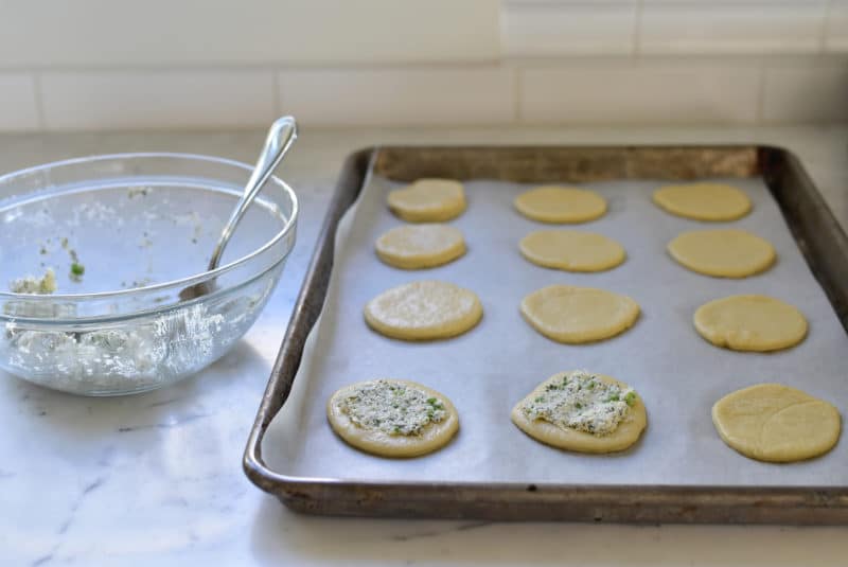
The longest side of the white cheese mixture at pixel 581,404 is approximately 6.5 cm.
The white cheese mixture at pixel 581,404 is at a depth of 86.8 cm.
